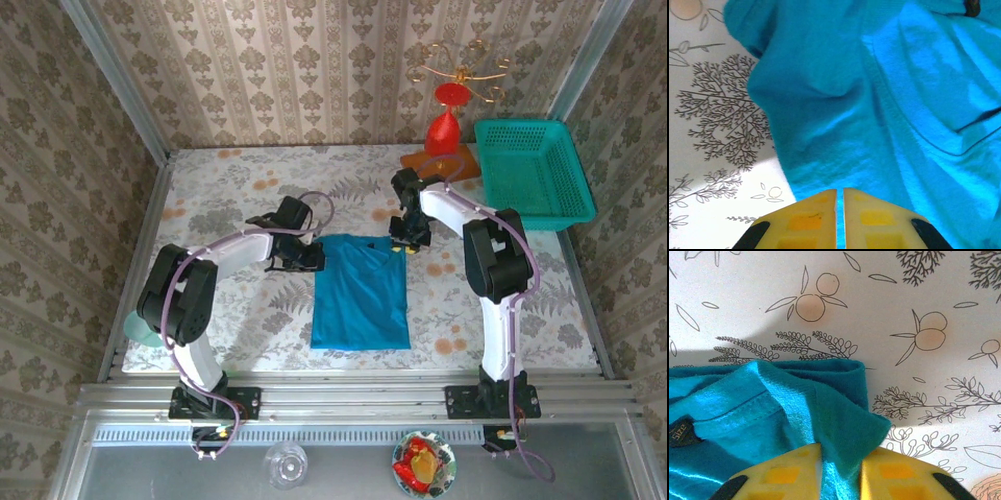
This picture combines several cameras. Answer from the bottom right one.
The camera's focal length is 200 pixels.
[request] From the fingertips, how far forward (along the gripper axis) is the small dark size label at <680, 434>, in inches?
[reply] 0.3 inches
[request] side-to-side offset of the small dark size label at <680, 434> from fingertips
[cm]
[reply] Left: 7.7 centimetres
